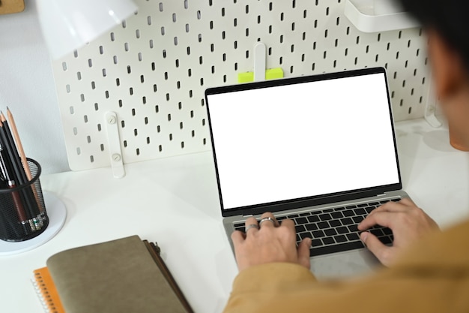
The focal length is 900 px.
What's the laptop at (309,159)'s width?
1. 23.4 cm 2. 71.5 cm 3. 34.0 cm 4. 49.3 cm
3
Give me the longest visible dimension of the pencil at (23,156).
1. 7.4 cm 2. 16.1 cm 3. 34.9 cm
2
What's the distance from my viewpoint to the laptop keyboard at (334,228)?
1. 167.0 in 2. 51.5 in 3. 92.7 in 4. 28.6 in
2
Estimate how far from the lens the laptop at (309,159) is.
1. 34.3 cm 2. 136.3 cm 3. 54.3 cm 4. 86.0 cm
2
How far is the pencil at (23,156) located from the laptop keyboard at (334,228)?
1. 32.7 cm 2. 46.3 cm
2
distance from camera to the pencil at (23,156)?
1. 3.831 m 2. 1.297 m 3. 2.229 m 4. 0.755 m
2
